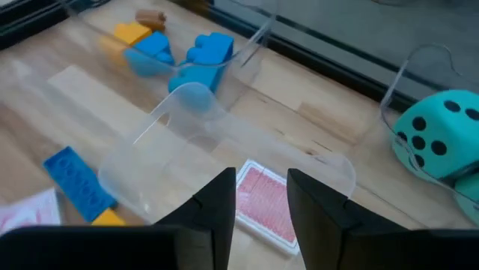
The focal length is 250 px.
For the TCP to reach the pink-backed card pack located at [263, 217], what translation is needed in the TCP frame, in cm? 1.7 to the right, 12.5 down, 12.7 forward
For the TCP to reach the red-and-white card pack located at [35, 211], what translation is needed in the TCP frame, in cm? 21.4 to the left, 9.9 down, 10.3 forward
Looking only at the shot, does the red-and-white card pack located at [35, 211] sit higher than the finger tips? no
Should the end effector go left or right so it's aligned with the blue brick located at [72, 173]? left
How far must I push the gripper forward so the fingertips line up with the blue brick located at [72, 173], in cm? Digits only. 14.3
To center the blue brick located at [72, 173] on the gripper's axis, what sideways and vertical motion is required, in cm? 19.8 to the left, 7.9 down
